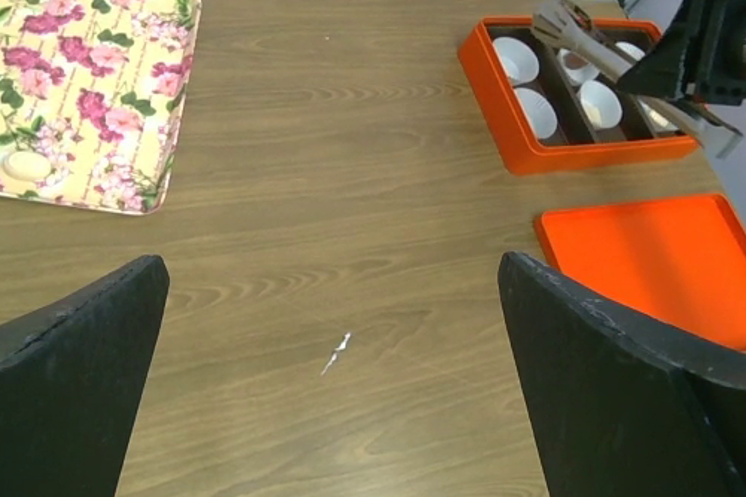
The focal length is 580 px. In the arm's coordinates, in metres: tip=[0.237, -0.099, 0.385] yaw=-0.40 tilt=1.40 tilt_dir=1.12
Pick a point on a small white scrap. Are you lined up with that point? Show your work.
Small white scrap: at (343, 342)
Where the gripper would land, going straight down: (202, 442)
Gap right in the image ≈ 0.119 m
Gap up in the image ≈ 0.089 m
Image right, in the arm's axes = (cos(yaw), sin(yaw)) = (cos(-0.40), sin(-0.40)) = (0.921, -0.389)
Image up, in the arm's axes = (-sin(yaw), cos(yaw)) = (0.389, 0.921)
Move = gap right · image right + gap up · image up = 0.119 · (0.921, -0.389) + 0.089 · (0.389, 0.921) = (0.144, 0.036) m
Goal = tip + move = (0.237, -0.099) + (0.144, 0.036) = (0.381, -0.063) m
Length of the move = √(0.144² + 0.036²) = 0.148 m
Lined up (within 0.02 m)? 0.148 ≥ 0.02, so no
